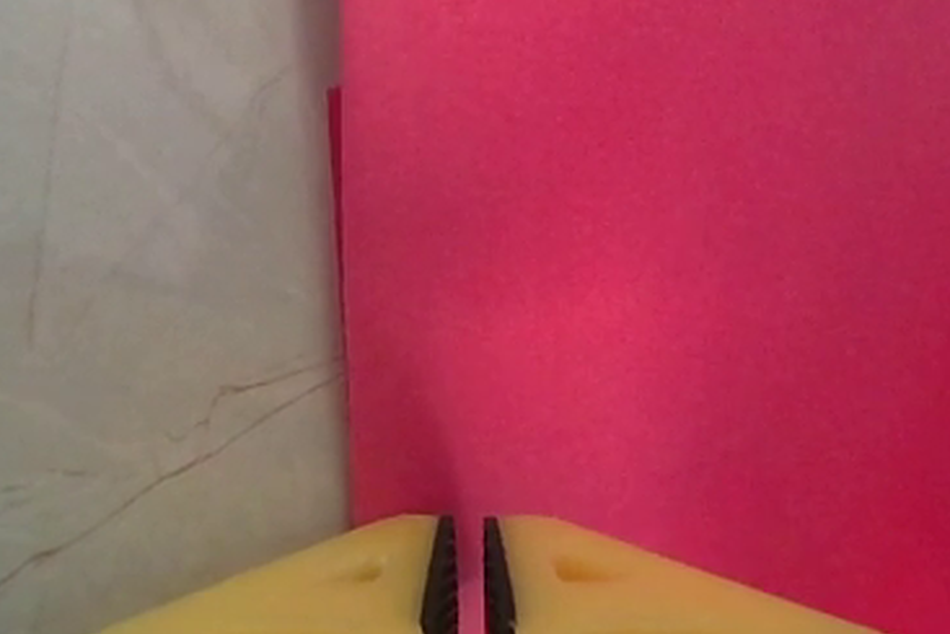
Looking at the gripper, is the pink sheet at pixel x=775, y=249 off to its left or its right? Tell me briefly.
In this image, the pink sheet at pixel x=775, y=249 sits on the gripper's right.
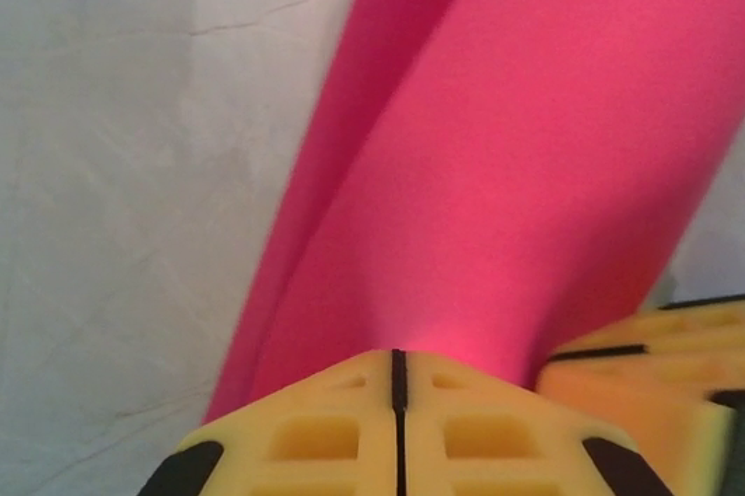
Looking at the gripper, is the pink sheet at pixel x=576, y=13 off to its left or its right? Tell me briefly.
In this image, the pink sheet at pixel x=576, y=13 sits on the gripper's right.
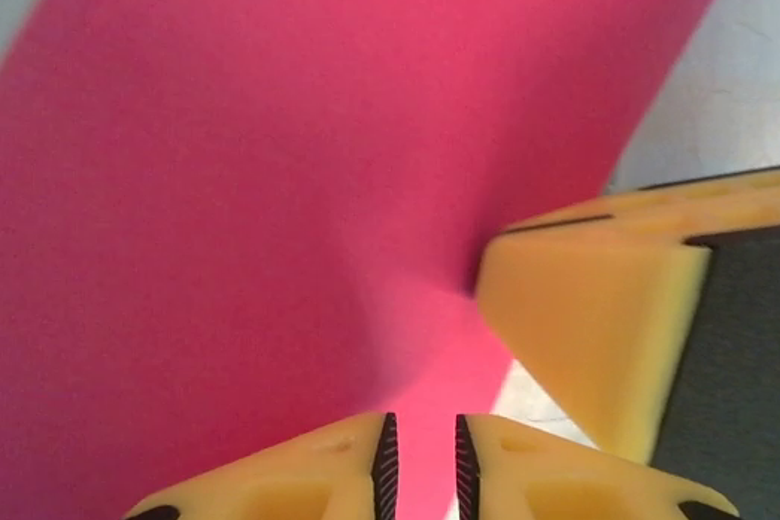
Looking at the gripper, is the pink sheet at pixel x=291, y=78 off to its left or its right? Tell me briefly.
In this image, the pink sheet at pixel x=291, y=78 sits on the gripper's left.
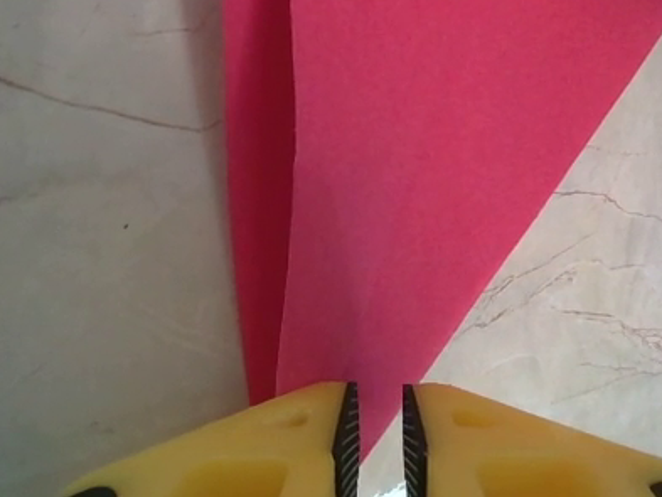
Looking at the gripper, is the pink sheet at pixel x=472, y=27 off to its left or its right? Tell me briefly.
In this image, the pink sheet at pixel x=472, y=27 sits on the gripper's right.
